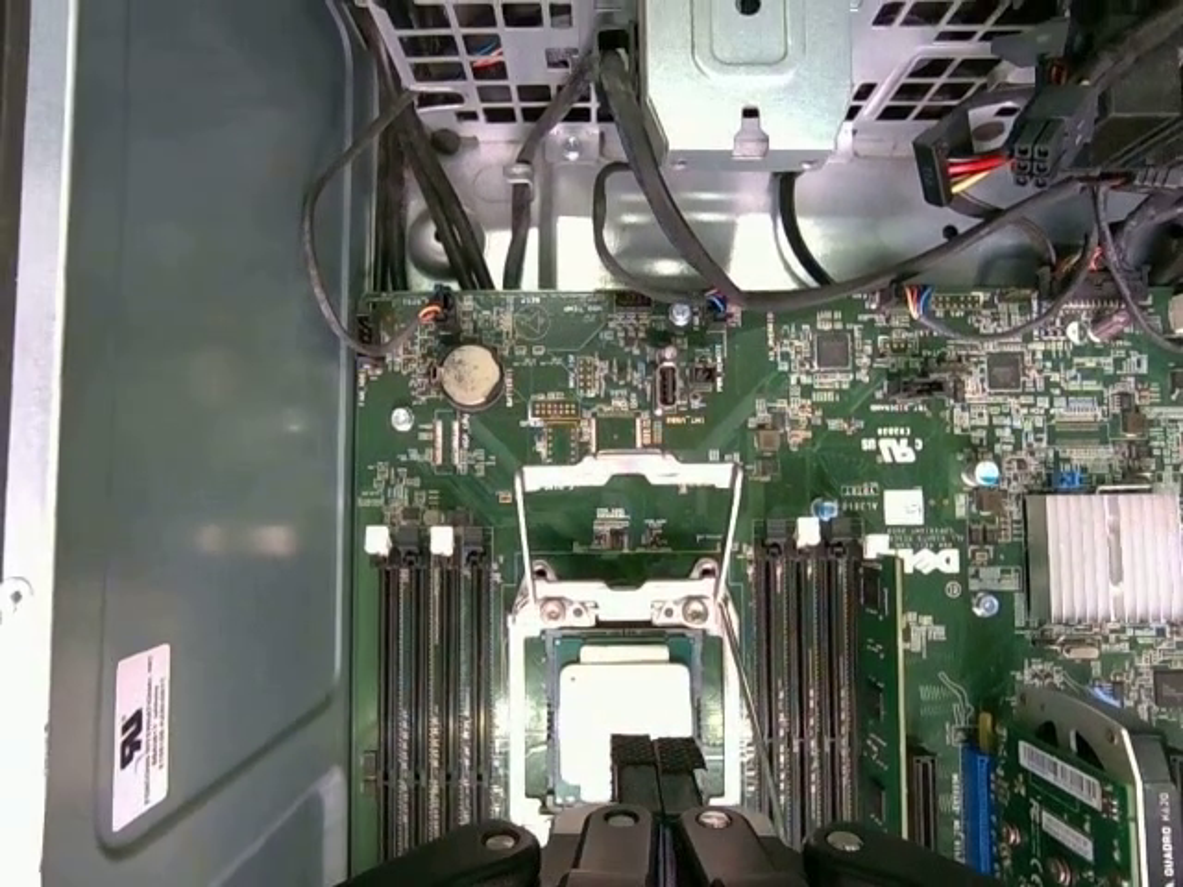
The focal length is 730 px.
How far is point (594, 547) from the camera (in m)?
0.245
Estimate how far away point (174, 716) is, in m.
0.145
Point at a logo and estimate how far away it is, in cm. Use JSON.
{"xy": [134, 729], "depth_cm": 13.2}
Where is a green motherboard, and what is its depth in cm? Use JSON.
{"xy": [890, 636], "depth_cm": 21.4}
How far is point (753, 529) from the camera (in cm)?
24.4
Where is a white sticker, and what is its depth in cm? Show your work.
Position in the image: (141, 675)
Opposite edges: (139, 816), (143, 653)
Size in pixels = sqrt((143 - 139)^2 + (816 - 653)^2) = 163 px
True size ≈ 3.0 cm
Distance from the camera = focal length * true size / size in pixels = 730 * 3.0 / 163 = 13.4 cm
